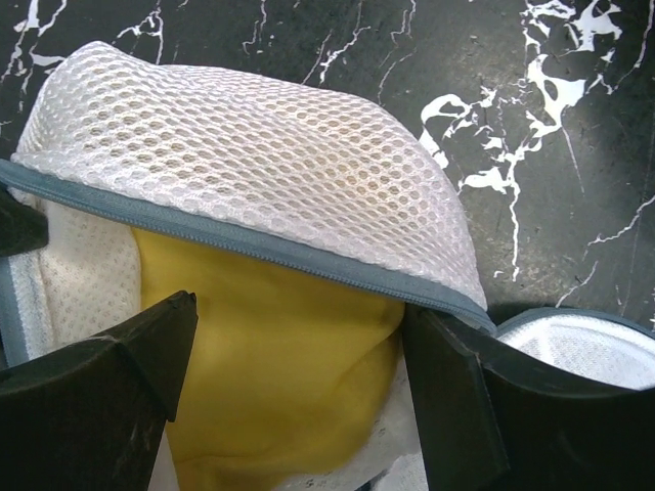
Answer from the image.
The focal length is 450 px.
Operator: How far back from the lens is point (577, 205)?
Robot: About 202 mm.
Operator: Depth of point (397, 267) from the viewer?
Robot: About 113 mm.
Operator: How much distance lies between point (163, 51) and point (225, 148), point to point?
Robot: About 138 mm.
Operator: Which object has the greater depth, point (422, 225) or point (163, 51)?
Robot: Point (163, 51).
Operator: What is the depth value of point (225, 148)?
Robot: About 111 mm.
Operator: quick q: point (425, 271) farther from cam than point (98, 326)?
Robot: No.
